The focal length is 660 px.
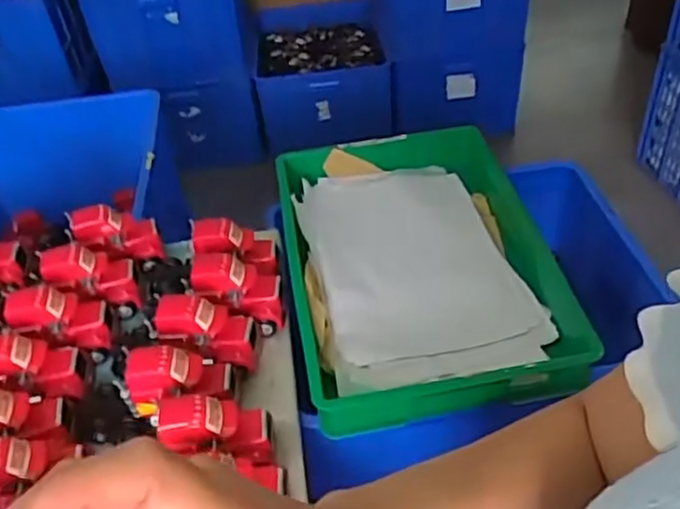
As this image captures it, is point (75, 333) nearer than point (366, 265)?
Yes

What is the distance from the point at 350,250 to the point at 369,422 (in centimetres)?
32.1

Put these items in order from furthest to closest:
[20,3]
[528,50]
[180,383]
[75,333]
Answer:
[528,50] → [20,3] → [75,333] → [180,383]

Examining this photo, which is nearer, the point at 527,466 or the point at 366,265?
the point at 527,466

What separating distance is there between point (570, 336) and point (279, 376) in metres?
0.398

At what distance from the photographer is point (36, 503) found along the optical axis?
0.559 ft

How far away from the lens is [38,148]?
1.644 meters

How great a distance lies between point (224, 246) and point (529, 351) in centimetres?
45.5

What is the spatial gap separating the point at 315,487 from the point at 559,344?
37.8cm

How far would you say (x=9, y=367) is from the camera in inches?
32.44

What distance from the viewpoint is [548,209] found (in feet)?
3.951

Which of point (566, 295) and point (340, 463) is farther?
point (566, 295)

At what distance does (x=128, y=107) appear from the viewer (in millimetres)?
1618

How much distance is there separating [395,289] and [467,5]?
176.8cm

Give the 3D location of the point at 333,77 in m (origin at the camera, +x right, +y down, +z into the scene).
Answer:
(-0.021, -0.629, 2.402)

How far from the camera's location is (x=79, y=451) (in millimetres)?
759

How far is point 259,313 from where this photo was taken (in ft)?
3.031

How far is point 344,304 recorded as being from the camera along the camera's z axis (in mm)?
962

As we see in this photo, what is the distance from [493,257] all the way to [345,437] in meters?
0.382

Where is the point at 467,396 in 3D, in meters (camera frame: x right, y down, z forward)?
(0.157, 0.176, 0.808)

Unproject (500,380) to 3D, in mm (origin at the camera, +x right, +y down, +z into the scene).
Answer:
(196, 154, 795)

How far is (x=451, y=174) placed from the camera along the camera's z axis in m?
1.193

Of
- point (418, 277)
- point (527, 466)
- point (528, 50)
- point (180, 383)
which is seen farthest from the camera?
point (528, 50)
